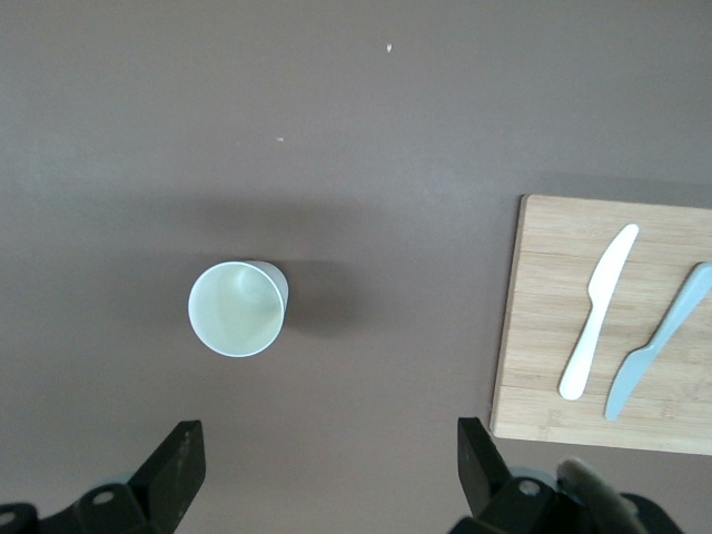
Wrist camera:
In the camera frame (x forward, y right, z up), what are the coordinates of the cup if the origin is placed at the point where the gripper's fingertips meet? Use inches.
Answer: 9.6, -4.1, 1.3
